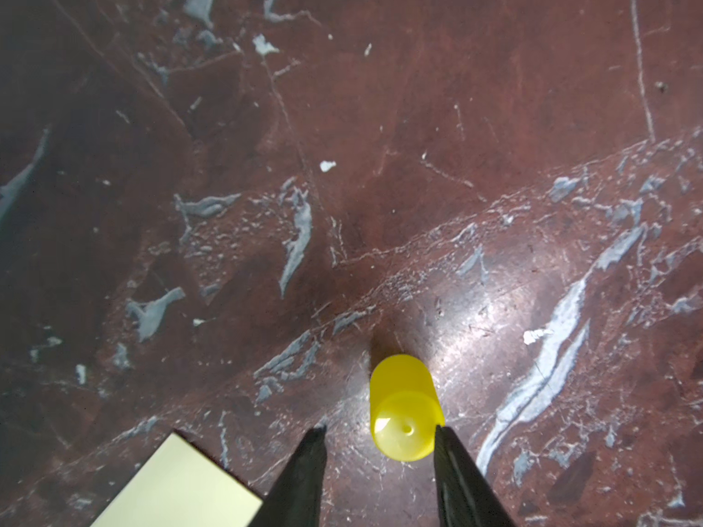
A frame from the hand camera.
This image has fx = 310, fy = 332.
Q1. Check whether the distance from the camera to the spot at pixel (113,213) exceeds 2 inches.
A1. yep

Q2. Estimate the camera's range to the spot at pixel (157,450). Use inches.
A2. 5 inches, roughly.

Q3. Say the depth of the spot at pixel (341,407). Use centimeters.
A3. Its depth is about 13 centimeters.

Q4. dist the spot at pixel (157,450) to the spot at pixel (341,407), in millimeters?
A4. I'd say 80 millimeters.

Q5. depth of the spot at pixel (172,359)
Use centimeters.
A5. The camera is 13 centimeters from the spot at pixel (172,359).

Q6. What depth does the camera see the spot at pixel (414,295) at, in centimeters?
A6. Looks like 12 centimeters.

